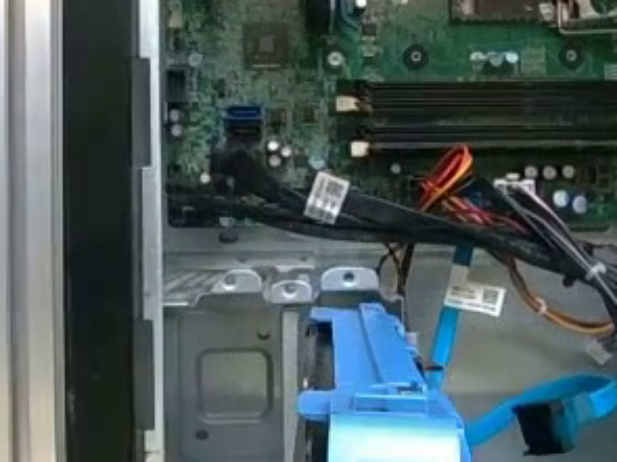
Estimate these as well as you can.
**Question:** Please estimate how far the surface at (170, 76) lies from the surface at (381, 42). Reply in plain English.
**Answer:** The Euclidean distance from the surface at (170, 76) to the surface at (381, 42) measures 10.1 cm.

**Question:** Checking: how far is the surface at (51, 279) from my camera right now? Reply in plain English.
**Answer:** The estimated depth of the surface at (51, 279) from the camera is 41.0 cm.

**Question:** does the surface at (222, 159) sit closer to the lens than the surface at (21, 82) does
Answer yes or no.
**Answer:** yes

